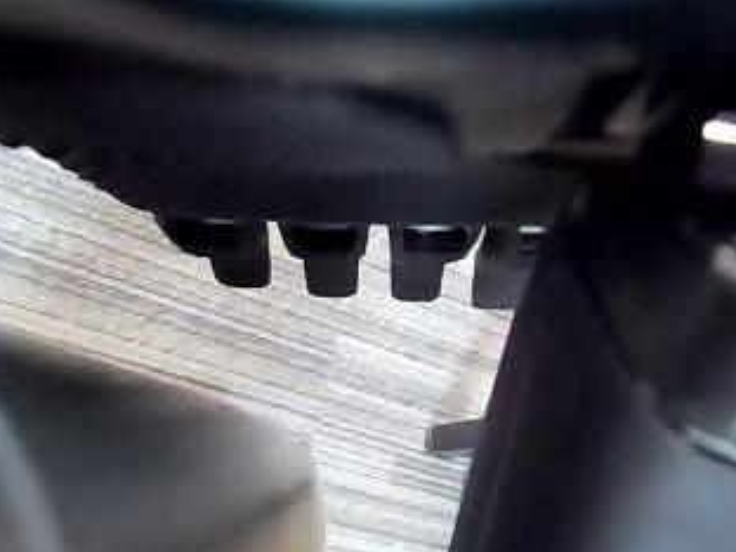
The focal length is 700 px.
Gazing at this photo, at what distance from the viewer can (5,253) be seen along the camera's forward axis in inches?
18.55

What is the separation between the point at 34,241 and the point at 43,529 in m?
0.412

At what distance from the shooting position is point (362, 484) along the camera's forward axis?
52.8 cm

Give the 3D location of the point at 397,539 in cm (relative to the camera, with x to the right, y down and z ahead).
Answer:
(2.2, 20.8, 53.0)

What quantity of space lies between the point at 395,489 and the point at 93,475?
436 millimetres

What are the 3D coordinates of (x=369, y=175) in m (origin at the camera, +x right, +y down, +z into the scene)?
(0.000, -0.007, 0.051)

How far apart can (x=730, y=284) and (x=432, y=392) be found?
0.537 m

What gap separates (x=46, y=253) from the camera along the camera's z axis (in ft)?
1.575

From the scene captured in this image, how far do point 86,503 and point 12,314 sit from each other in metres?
0.390

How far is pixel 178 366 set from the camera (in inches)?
19.53

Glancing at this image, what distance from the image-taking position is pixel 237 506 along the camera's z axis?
177 mm

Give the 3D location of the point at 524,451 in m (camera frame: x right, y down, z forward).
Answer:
(0.011, 0.013, 0.049)

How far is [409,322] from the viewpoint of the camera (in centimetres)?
57.1

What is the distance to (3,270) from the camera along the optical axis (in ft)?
1.537

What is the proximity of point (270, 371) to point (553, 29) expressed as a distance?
1.614 feet

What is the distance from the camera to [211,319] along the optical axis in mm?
511

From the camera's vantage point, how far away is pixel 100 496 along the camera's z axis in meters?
0.124
